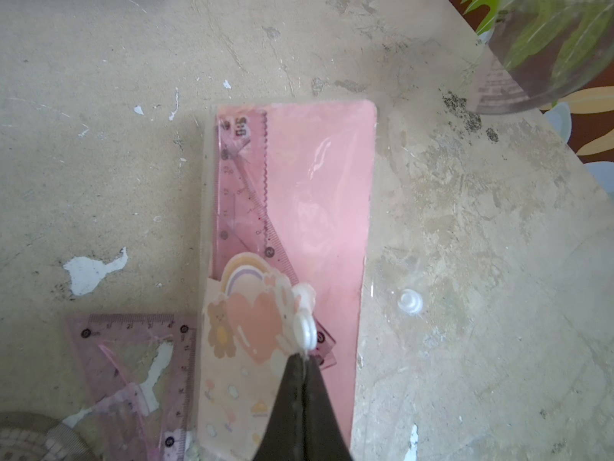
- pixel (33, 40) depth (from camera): 0.177 m
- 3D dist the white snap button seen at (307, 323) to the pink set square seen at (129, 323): 0.112 m
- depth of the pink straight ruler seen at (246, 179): 0.115 m
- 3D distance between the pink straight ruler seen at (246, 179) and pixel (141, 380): 0.114 m
